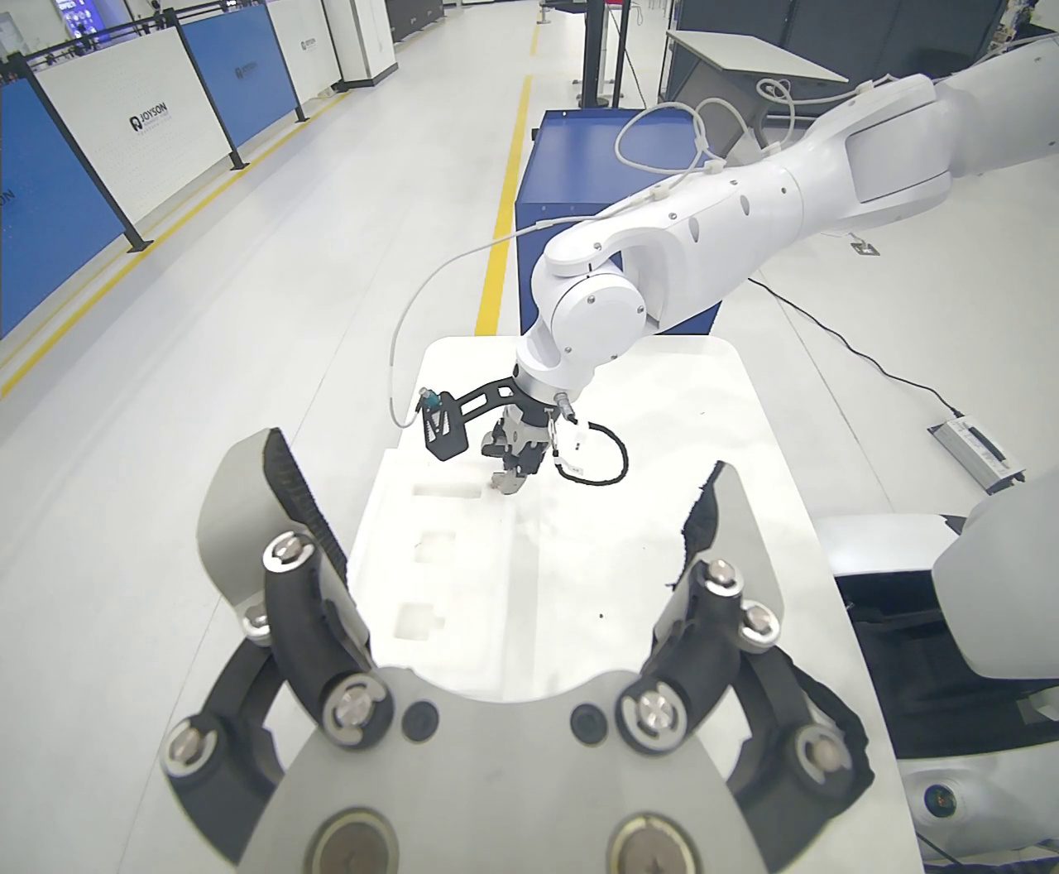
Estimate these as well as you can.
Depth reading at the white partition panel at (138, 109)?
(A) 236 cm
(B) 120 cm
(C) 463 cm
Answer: (A) 236 cm
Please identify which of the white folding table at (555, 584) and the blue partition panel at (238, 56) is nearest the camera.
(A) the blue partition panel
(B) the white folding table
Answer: (B) the white folding table
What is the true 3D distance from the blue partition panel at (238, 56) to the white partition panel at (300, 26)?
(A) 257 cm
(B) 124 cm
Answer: (B) 124 cm
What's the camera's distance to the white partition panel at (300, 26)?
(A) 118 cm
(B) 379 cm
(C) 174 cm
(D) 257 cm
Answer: (B) 379 cm
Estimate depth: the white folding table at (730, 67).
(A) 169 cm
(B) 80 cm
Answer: (A) 169 cm
